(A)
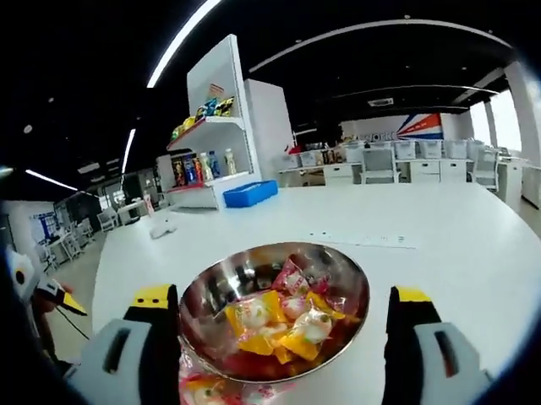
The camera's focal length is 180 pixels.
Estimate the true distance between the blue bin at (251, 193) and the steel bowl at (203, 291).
72.9 cm
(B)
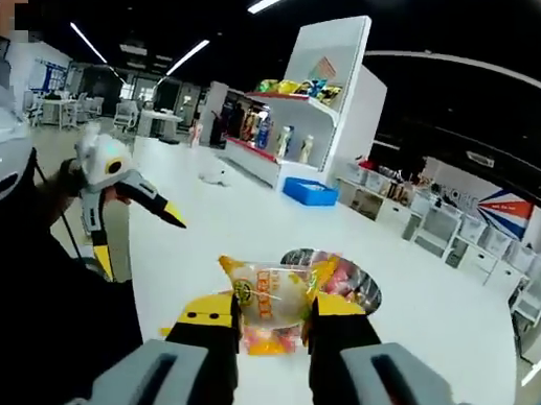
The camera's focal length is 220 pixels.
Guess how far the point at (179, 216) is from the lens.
33.2 cm
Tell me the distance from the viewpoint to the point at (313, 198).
110.7 cm
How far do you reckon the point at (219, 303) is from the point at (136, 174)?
30.3 cm
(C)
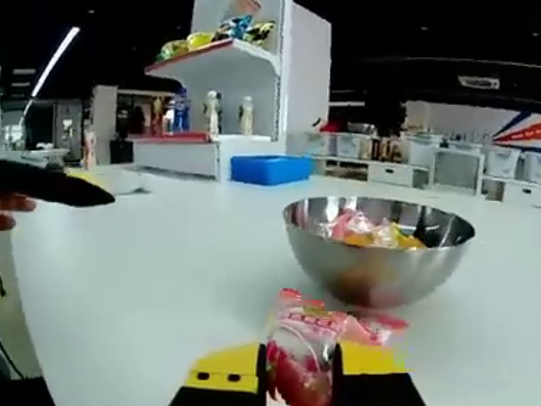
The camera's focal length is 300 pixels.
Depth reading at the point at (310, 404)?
8.5 cm
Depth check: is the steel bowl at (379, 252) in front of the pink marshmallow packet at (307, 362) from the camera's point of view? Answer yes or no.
No
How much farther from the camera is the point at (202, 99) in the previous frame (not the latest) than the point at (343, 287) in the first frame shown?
667.7 cm
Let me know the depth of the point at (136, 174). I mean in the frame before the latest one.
30.5 cm
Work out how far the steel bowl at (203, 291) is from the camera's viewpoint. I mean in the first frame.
19.0 cm
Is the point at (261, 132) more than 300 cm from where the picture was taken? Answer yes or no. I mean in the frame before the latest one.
No
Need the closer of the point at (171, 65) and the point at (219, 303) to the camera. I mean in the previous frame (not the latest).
The point at (219, 303)
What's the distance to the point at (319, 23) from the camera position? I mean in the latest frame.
333.7 cm
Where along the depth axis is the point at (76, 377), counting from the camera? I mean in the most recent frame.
16.3 cm
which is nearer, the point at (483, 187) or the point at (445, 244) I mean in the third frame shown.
The point at (445, 244)
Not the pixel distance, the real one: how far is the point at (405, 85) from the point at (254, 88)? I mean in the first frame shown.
399.2 cm
